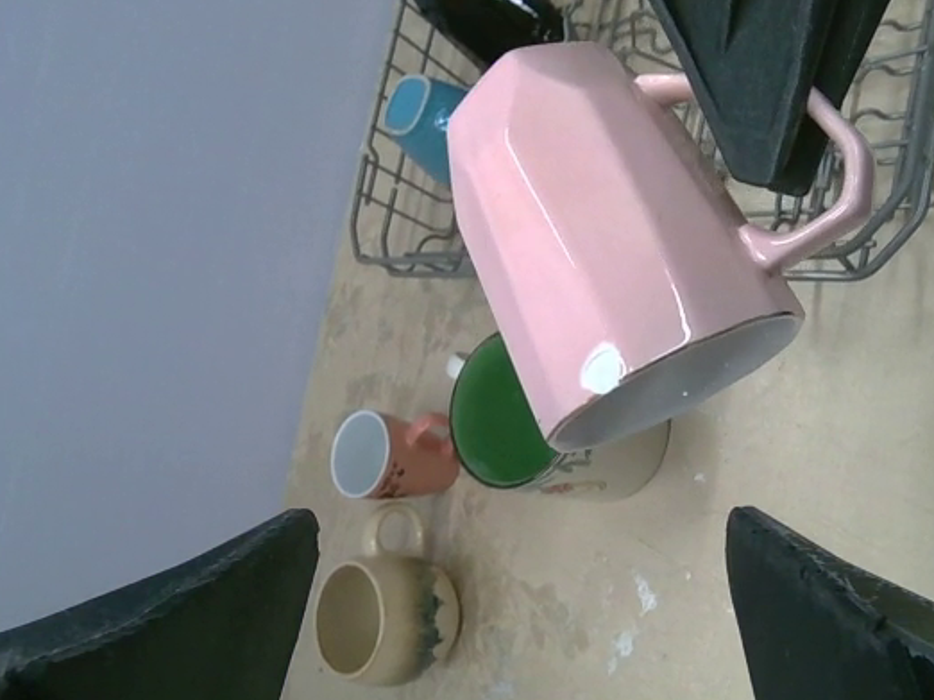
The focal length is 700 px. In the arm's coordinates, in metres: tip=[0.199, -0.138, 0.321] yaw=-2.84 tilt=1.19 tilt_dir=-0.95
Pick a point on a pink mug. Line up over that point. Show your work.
Pink mug: at (639, 296)
Where the gripper would land: (881, 562)
Offset right in the image ≈ 0.013 m, ignoring height (the point only appears left of the landing spot because of the viewpoint)
Offset up in the image ≈ 0.060 m
Image right, in the arm's axes = (cos(yaw), sin(yaw)) = (cos(-2.84), sin(-2.84)) = (-0.955, -0.297)
Image up, in the arm's axes = (-sin(yaw), cos(yaw)) = (0.297, -0.955)
Move = offset right · image right + offset up · image up = 0.013 · (-0.955, -0.297) + 0.060 · (0.297, -0.955) = (0.005, -0.061) m
New position = tip + move = (0.199, -0.138) + (0.005, -0.061) = (0.204, -0.199) m
Distance to move = √(0.005² + (-0.061)²) = 0.061 m
Lined up already (within 0.02 m)? 0.061 ≥ 0.02, so no
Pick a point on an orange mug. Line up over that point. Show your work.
Orange mug: at (389, 457)
Where the gripper would land: (881, 562)
Offset right in the image ≈ -0.313 m
Offset up in the image ≈ 0.082 m
Image right, in the arm's axes = (cos(yaw), sin(yaw)) = (cos(-2.84), sin(-2.84)) = (-0.955, -0.297)
Image up, in the arm's axes = (-sin(yaw), cos(yaw)) = (0.297, -0.955)
Move = offset right · image right + offset up · image up = -0.313 · (-0.955, -0.297) + 0.082 · (0.297, -0.955) = (0.323, 0.015) m
New position = tip + move = (0.199, -0.138) + (0.323, 0.015) = (0.522, -0.123) m
Distance to move = √(0.323² + 0.015²) = 0.323 m
Lined up already (within 0.02 m)? 0.323 ≥ 0.02, so no
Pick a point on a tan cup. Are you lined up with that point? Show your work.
Tan cup: at (389, 614)
Where the gripper would land: (881, 562)
Offset right in the image ≈ -0.309 m
Offset up in the image ≈ -0.031 m
Image right, in the arm's axes = (cos(yaw), sin(yaw)) = (cos(-2.84), sin(-2.84)) = (-0.955, -0.297)
Image up, in the arm's axes = (-sin(yaw), cos(yaw)) = (0.297, -0.955)
Move = offset right · image right + offset up · image up = -0.309 · (-0.955, -0.297) + (-0.031) · (0.297, -0.955) = (0.286, 0.121) m
New position = tip + move = (0.199, -0.138) + (0.286, 0.121) = (0.485, -0.017) m
Distance to move = √(0.286² + 0.121²) = 0.311 m
Lined up (within 0.02 m)? 0.311 ≥ 0.02, so no
